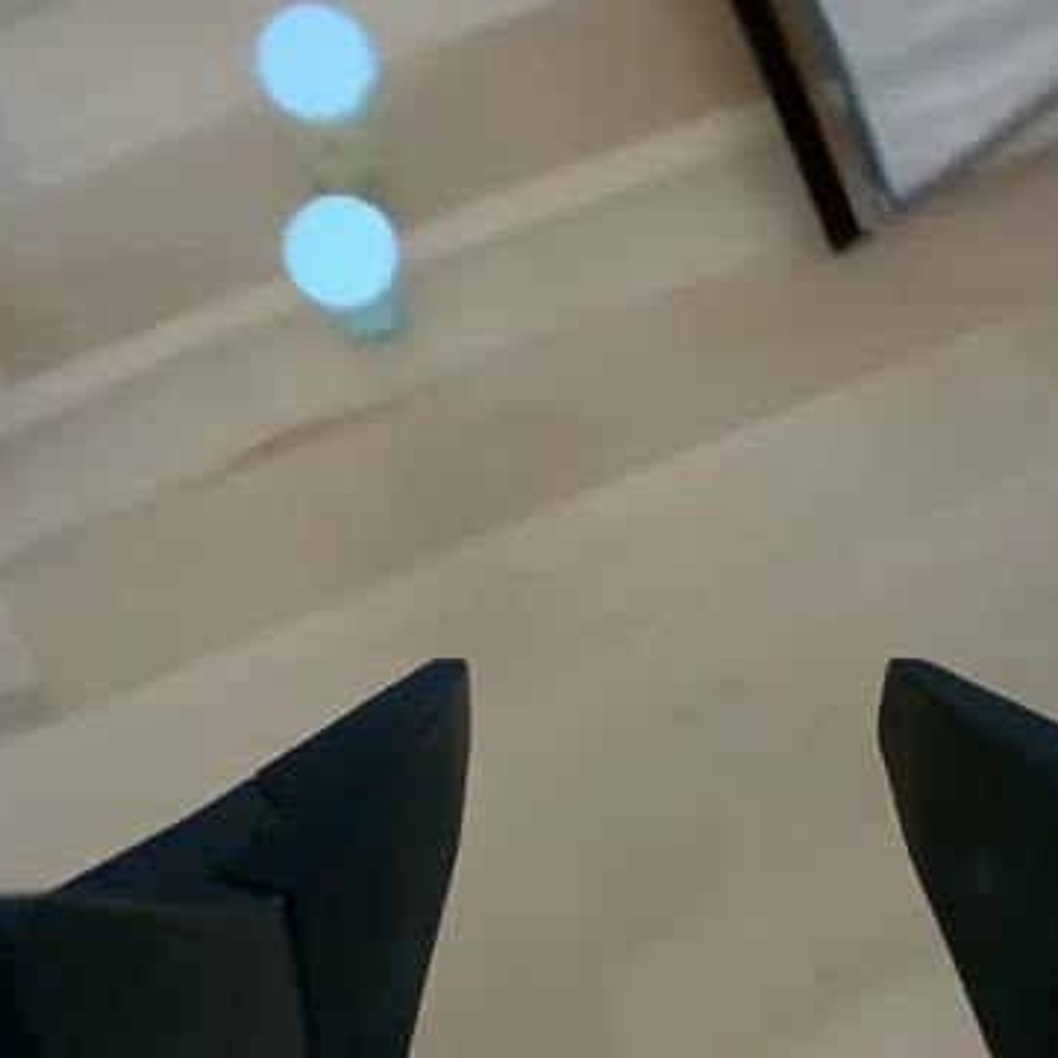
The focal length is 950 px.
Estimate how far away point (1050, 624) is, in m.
0.31
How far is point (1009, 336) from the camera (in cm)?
30.7
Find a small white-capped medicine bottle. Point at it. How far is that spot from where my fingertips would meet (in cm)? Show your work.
Where the fingertips would meet: at (676, 703), depth ≈ 11.0 cm
Small white-capped medicine bottle: at (321, 69), depth ≈ 21.9 cm
Forward = object depth - fingertip depth = 21.9 - 11.0 = 10.9 cm
Right of the fingertips ≈ -7.2 cm
Down from the fingertips ≈ -12.7 cm
Distance = sqrt(forward^2 + right^2 + down^2) = sqrt(10.9^2 + (-7.2)^2 + (-12.7)^2) = 18.2 cm
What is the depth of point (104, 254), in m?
0.27
